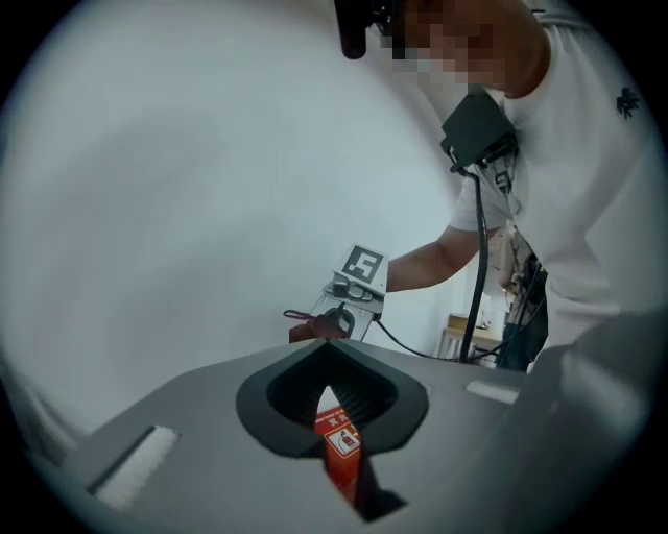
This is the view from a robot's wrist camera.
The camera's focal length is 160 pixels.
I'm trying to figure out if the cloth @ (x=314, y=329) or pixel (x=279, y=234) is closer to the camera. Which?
the cloth @ (x=314, y=329)

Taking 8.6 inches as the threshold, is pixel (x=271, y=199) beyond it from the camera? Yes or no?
yes

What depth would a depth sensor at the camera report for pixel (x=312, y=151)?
15.6 inches

